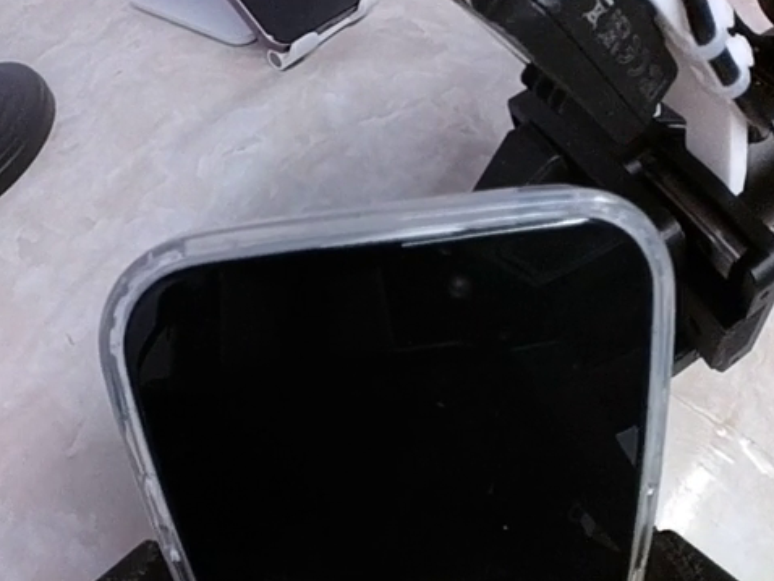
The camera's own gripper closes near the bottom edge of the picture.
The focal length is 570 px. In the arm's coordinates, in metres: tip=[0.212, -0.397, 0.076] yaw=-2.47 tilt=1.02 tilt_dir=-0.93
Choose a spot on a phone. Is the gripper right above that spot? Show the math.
Phone: pixel (395, 423)
Spot straight below the gripper: (406, 573)
Error right in the picture ≈ -0.003 m
Error up in the picture ≈ 0.016 m
Picture right, in the arm's axes = (cos(yaw), sin(yaw)) = (cos(-2.47), sin(-2.47)) = (-0.783, -0.622)
Picture up, in the arm's axes = (-sin(yaw), cos(yaw)) = (0.622, -0.783)
Move = error right × picture right + error up × picture up = -0.003 × (-0.783, -0.622) + 0.016 × (0.622, -0.783) = (0.012, -0.011) m
New position = tip + move = (0.212, -0.397) + (0.012, -0.011) = (0.224, -0.408) m
Distance to move = √(0.012² + (-0.011)²) = 0.016 m
Lined up (within 0.02 m)? 0.016 < 0.02, so yes
